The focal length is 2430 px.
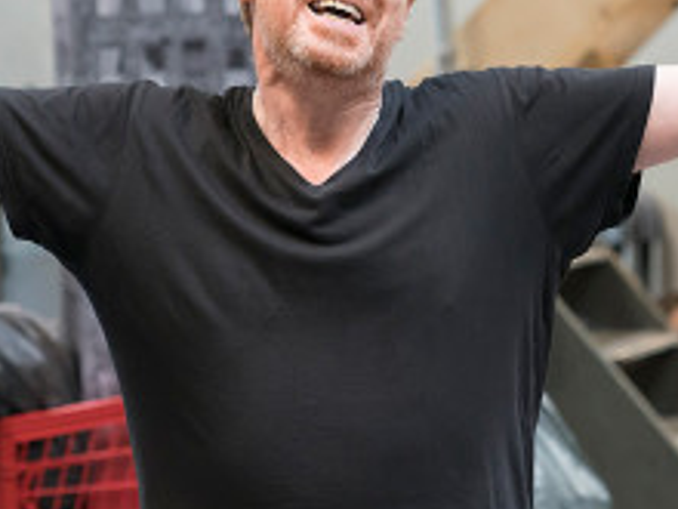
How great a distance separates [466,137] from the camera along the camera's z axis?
217 cm

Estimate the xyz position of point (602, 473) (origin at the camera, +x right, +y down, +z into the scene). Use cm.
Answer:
(57, 48, 526)

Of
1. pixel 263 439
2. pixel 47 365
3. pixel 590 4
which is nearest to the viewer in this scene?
pixel 263 439

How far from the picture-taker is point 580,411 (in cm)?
529

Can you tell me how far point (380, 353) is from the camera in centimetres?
208

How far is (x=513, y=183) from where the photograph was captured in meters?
2.16

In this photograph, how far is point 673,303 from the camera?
275 inches

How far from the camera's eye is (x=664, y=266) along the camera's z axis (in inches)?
328

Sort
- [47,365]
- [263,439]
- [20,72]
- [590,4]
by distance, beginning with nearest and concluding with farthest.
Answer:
[263,439] < [47,365] < [590,4] < [20,72]

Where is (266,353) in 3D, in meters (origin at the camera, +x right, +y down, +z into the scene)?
(-0.06, 0.08, 2.07)

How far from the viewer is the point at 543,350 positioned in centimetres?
224

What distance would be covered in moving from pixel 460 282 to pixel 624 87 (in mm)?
251

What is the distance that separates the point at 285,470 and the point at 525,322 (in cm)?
26

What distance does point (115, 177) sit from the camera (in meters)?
2.16

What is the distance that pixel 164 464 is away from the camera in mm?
2138

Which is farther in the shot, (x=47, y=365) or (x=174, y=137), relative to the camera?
(x=47, y=365)

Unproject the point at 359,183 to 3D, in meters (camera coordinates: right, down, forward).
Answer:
(0.02, -0.06, 2.11)

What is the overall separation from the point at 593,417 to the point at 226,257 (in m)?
3.26

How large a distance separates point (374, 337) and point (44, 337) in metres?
2.83

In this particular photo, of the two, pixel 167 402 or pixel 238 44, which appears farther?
pixel 238 44

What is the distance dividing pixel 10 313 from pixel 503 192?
2854 mm

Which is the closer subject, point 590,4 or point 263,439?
point 263,439

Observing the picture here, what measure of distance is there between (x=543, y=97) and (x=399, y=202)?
19cm
